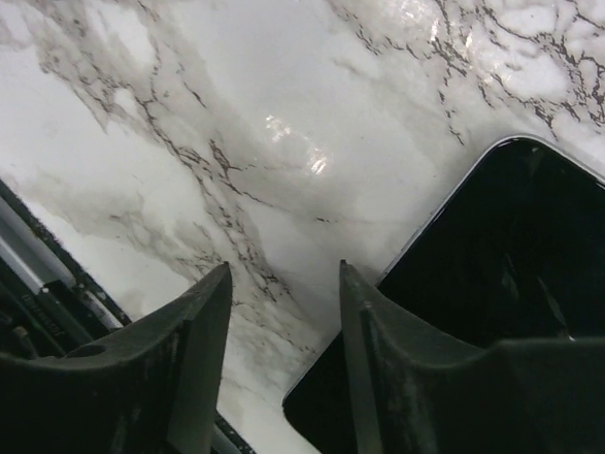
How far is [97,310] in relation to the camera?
219 millimetres

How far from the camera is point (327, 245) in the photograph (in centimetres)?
15.6

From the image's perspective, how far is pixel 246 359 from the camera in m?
0.184

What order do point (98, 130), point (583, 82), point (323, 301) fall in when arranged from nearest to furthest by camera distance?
1. point (583, 82)
2. point (323, 301)
3. point (98, 130)

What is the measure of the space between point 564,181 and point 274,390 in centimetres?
14.0

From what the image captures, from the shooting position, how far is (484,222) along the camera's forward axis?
12.4 centimetres

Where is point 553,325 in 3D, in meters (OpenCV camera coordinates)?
(0.077, 0.030, 0.123)

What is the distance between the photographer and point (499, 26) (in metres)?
0.120

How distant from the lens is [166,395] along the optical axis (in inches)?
3.26

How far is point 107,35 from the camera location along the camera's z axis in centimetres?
17.2

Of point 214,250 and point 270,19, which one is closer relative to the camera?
point 270,19

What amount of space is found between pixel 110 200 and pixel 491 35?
0.562 ft

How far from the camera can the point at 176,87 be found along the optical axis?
16.5 centimetres

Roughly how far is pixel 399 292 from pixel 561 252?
50 mm

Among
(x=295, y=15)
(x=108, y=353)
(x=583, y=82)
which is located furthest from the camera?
(x=295, y=15)

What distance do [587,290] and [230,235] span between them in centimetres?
12.7

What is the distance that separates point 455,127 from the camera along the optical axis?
0.130 m

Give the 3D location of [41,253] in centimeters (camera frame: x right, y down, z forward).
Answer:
(-14.5, 1.5, 22.2)

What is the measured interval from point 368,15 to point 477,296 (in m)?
0.099

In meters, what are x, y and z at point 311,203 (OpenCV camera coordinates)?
(0.004, -0.009, 0.155)

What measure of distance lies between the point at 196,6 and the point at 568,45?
128 millimetres

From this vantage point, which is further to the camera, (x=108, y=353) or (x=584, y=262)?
(x=584, y=262)

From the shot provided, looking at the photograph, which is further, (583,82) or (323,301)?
(323,301)
